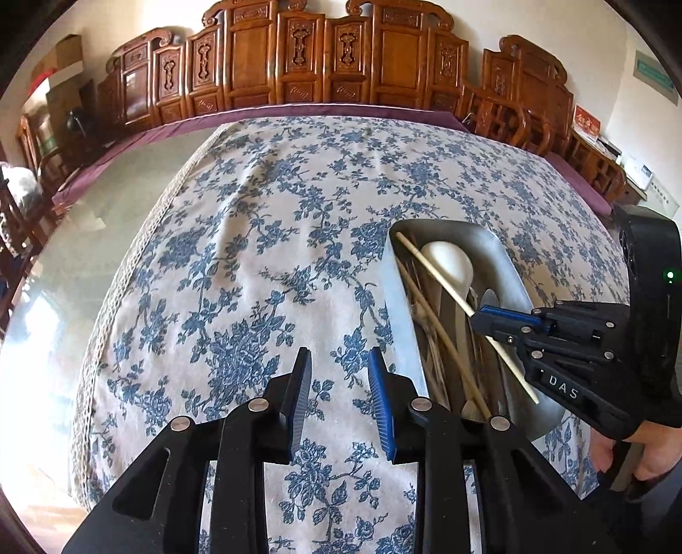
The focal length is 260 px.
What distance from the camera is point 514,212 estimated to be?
0.358 m

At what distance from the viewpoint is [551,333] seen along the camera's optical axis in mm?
142

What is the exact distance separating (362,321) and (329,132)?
443 mm

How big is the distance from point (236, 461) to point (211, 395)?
0.521ft

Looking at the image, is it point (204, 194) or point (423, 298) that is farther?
point (204, 194)

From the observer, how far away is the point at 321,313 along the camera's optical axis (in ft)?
0.771

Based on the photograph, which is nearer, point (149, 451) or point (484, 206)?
point (149, 451)

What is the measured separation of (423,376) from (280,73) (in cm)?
134.4

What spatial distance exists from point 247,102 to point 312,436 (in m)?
1.375

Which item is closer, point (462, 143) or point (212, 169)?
point (212, 169)

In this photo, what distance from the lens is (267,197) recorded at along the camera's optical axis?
33.5 centimetres

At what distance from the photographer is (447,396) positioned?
7.38 inches

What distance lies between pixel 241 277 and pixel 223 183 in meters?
0.204

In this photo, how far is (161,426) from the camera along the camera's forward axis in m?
0.161

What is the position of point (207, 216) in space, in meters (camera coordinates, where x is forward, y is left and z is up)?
(0.311, 0.179, 0.099)

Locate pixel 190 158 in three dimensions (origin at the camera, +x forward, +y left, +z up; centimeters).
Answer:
(41.5, 30.1, 26.4)

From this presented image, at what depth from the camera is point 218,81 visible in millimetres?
873

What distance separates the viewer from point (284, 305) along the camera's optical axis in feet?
0.778

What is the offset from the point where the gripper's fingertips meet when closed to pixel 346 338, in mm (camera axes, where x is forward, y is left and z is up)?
(91, -5, -7)

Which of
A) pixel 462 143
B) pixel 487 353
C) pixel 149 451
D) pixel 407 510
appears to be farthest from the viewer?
pixel 462 143

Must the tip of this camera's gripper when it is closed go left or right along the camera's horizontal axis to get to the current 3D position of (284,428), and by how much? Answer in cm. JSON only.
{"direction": "left", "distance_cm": 1.7}

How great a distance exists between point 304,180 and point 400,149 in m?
0.219

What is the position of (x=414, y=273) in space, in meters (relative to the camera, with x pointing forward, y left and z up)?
(0.231, -0.066, 0.015)

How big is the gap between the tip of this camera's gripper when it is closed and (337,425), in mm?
81

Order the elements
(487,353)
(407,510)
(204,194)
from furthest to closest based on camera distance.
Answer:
(204,194) → (487,353) → (407,510)

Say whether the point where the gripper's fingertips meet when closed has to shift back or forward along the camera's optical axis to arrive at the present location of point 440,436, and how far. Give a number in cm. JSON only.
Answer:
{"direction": "back", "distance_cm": 6.9}

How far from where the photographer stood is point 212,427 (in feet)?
0.232
